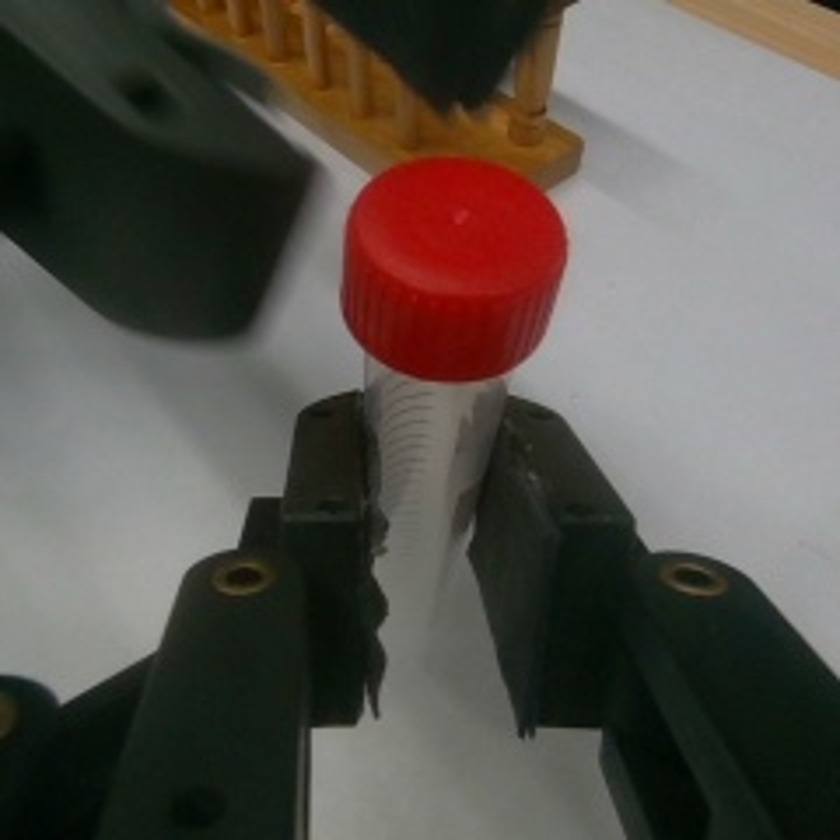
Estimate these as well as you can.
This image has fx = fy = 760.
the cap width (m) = 0.017
